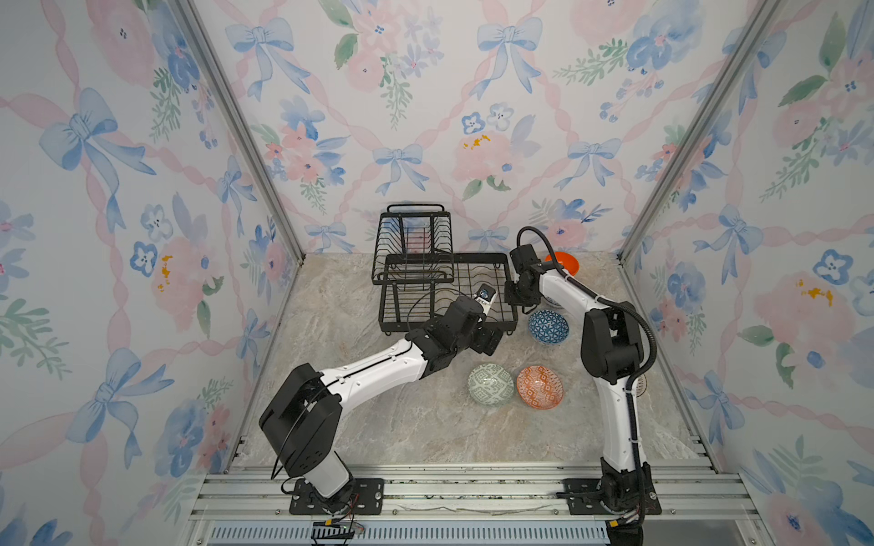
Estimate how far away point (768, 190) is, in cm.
71.0
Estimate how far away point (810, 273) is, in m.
0.621
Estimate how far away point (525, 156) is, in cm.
97.3
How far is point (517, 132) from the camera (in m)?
0.922
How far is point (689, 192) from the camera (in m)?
0.941
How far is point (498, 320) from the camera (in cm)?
103.0
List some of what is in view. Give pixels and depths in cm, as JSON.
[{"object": "red patterned bowl", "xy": [540, 388], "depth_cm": 90.4}, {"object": "dark blue patterned bowl", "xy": [547, 327], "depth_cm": 102.2}]
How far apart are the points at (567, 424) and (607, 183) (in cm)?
71.3
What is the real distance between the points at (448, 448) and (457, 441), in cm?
2.9
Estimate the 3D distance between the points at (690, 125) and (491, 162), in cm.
51.9
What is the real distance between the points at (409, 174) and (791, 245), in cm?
89.5
